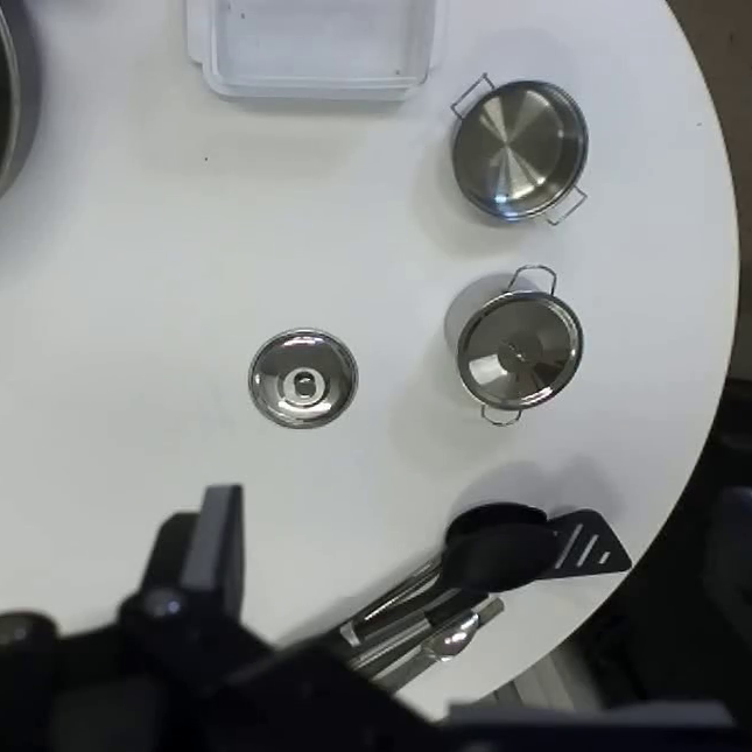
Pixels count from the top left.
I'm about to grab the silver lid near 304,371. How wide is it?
approx. 9.1cm
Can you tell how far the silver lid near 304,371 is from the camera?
approx. 72.4cm
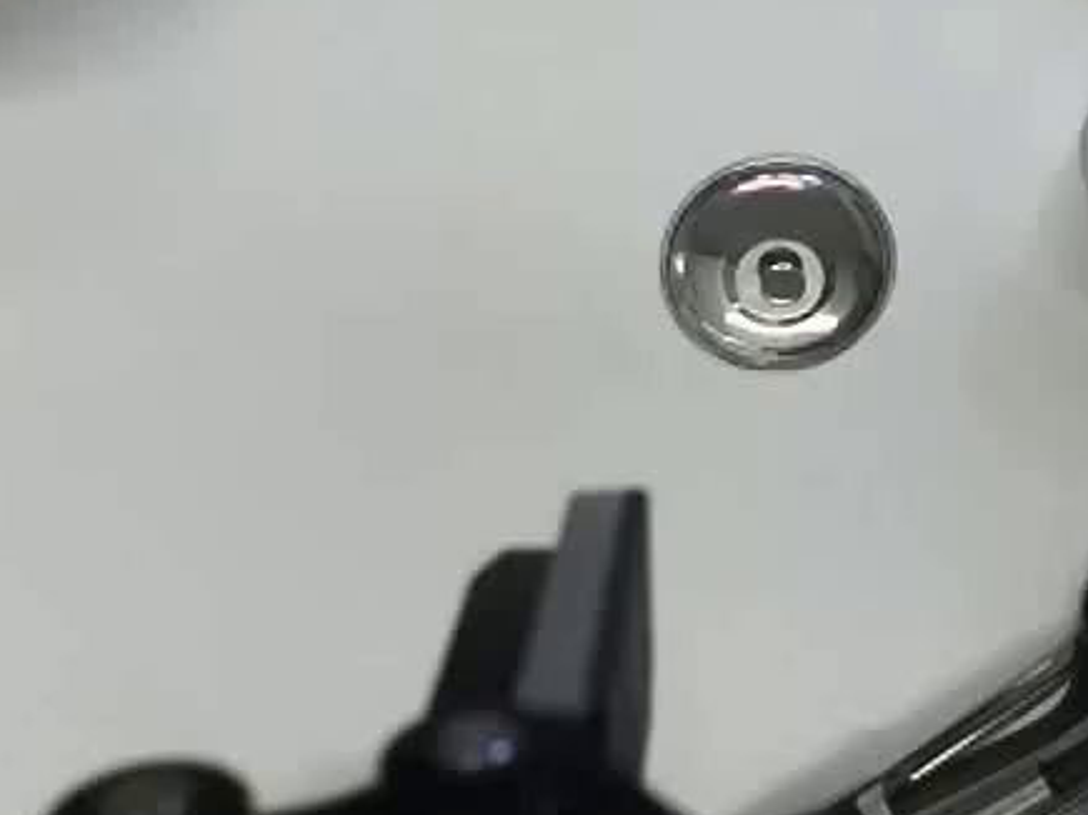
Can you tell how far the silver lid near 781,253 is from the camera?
approx. 72.5cm
